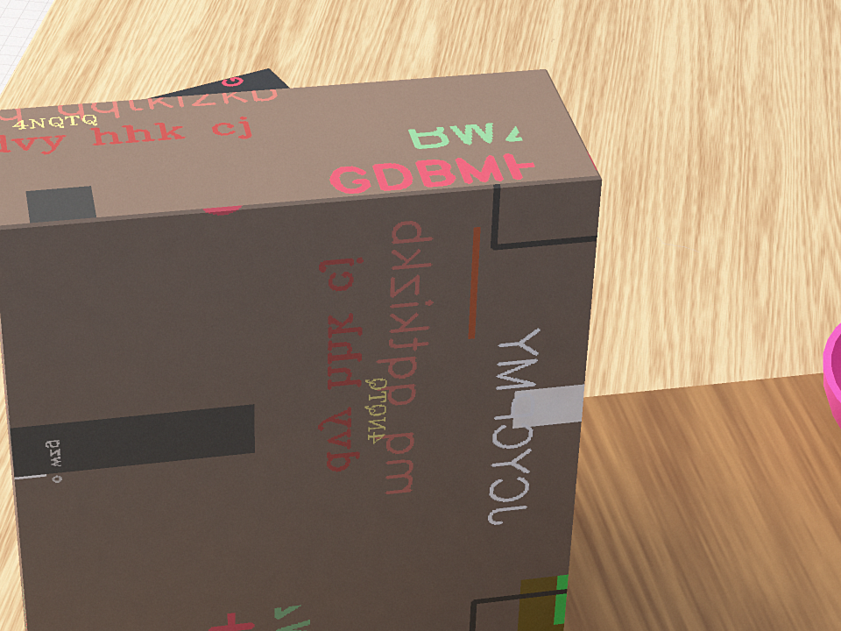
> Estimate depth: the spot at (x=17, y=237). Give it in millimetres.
614
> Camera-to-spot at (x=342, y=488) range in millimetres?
683
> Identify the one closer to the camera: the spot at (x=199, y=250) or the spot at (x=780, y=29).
spot at (x=199, y=250)
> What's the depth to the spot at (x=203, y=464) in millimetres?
667
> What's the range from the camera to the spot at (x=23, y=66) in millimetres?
1096
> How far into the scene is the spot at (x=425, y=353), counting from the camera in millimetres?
661
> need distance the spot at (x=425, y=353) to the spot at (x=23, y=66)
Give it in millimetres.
488
